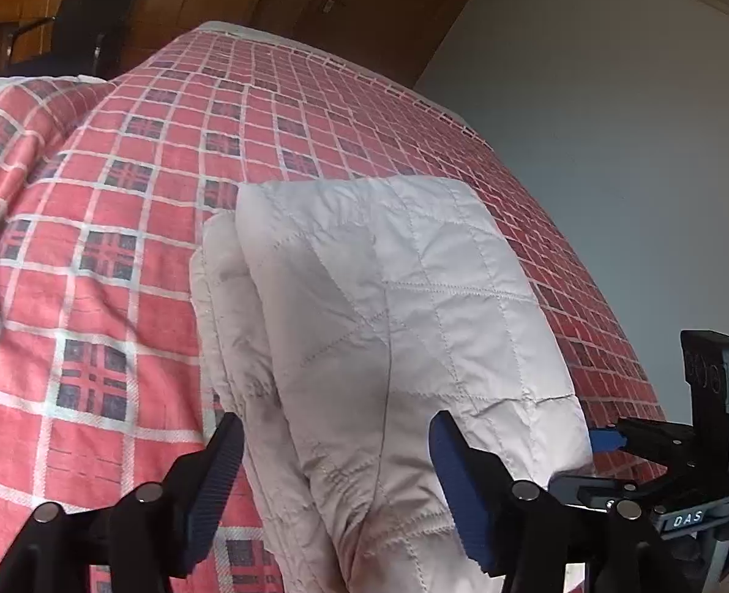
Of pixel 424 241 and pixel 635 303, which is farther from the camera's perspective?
pixel 635 303

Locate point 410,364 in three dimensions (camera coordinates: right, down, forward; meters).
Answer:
(0.022, 0.031, 0.173)

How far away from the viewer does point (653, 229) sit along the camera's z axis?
38.67 inches

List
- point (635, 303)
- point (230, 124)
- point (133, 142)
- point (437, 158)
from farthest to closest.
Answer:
1. point (635, 303)
2. point (437, 158)
3. point (230, 124)
4. point (133, 142)

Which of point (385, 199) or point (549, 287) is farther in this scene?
point (549, 287)

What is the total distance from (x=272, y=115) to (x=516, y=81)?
5.560ft

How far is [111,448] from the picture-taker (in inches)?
5.76

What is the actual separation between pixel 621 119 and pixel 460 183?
136.1 cm

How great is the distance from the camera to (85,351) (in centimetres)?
16.8

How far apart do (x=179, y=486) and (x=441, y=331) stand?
0.490 feet

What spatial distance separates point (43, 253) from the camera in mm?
191

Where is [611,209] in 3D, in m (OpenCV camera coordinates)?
(0.902, -0.330, 1.139)

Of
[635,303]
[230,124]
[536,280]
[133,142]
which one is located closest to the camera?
[133,142]

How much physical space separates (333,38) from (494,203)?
2186 mm

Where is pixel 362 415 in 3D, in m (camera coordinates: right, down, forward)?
(-0.001, 0.048, 0.148)

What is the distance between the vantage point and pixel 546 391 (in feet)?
0.666

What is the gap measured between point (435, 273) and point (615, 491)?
0.168 m

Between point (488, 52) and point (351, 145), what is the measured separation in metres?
1.957

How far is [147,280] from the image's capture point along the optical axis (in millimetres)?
222

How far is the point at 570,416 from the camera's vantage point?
0.660 ft

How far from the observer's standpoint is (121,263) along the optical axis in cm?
21.9

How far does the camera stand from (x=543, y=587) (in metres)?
0.046

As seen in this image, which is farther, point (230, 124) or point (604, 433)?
point (230, 124)
